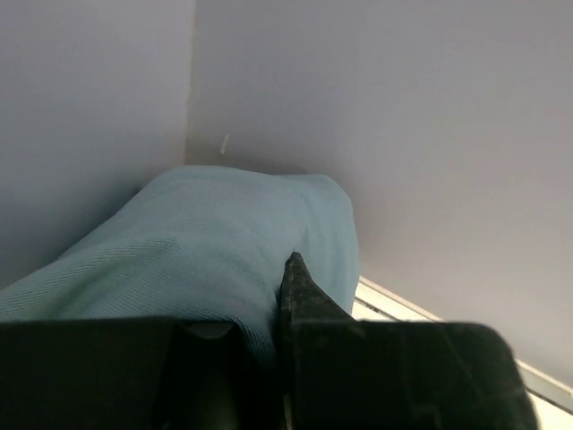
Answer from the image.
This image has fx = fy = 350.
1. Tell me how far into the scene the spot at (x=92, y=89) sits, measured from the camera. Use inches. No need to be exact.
7in
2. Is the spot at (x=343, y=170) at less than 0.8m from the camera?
yes
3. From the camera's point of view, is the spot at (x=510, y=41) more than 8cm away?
yes
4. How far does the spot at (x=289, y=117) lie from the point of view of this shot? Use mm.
282mm
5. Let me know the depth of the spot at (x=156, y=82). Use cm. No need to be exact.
25cm
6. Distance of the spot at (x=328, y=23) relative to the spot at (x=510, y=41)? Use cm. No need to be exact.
10cm
